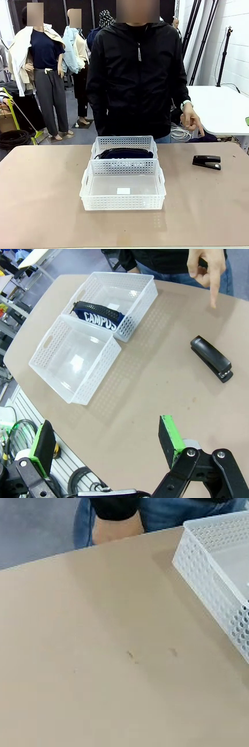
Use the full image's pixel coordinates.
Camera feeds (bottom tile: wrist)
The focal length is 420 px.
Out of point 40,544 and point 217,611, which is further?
point 40,544

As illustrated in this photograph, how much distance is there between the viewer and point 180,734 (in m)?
0.45

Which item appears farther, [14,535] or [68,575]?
[14,535]

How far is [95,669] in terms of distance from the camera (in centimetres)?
46.7

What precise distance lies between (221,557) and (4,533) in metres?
1.33

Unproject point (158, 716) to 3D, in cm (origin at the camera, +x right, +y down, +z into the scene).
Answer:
(3.7, 10.4, 45.5)

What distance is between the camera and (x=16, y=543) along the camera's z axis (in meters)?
1.73

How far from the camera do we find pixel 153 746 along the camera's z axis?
434mm

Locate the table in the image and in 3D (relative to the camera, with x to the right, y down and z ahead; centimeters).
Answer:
(47, 700), at (-8.2, 8.0, 42.9)

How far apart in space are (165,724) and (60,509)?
164.6cm

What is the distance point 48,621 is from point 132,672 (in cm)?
11.4

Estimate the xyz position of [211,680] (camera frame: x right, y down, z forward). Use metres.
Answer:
(0.107, 0.071, 0.504)

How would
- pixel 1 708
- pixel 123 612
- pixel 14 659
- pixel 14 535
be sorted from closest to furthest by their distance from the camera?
pixel 1 708 → pixel 14 659 → pixel 123 612 → pixel 14 535

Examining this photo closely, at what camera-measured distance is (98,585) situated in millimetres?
535

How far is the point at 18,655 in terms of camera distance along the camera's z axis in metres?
0.45

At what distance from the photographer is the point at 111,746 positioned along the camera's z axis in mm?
420

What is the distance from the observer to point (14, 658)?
445 millimetres

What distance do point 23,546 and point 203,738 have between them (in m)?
1.45
